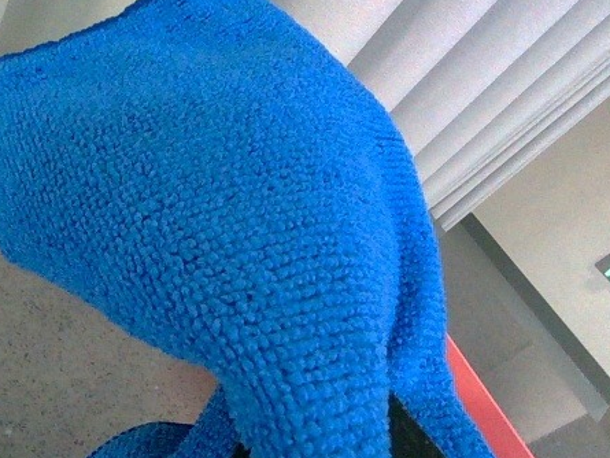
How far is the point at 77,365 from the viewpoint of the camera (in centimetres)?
42.0

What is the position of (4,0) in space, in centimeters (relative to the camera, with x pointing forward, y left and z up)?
(30.1, 16.8, 12.8)

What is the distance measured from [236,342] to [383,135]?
0.07 m

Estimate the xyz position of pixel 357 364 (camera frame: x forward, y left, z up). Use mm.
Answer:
(70, -7, -17)

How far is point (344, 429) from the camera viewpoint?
6.6cm

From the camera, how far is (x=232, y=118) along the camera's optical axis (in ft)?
0.32

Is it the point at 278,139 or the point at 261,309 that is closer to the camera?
the point at 261,309

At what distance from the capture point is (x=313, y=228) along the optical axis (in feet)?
0.27

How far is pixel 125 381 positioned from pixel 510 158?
0.73 metres

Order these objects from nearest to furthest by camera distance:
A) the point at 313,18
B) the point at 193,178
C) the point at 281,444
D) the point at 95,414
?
the point at 281,444 < the point at 193,178 < the point at 95,414 < the point at 313,18

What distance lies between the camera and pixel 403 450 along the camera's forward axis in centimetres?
7.5

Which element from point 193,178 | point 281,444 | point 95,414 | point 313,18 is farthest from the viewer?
point 313,18

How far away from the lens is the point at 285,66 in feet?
0.39

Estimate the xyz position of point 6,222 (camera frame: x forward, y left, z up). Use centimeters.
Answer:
(9.3, 5.3, 0.1)

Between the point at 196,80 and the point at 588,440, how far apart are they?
3.555ft

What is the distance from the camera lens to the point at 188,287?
7.3 cm

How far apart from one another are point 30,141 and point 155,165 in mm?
26

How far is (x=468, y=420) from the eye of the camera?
0.11m

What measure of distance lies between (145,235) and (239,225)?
1.4 centimetres

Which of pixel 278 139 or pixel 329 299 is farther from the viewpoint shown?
pixel 278 139

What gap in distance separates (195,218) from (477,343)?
96.2cm

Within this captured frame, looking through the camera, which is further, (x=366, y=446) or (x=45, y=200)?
(x=45, y=200)

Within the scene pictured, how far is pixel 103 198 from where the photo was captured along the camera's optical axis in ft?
0.28
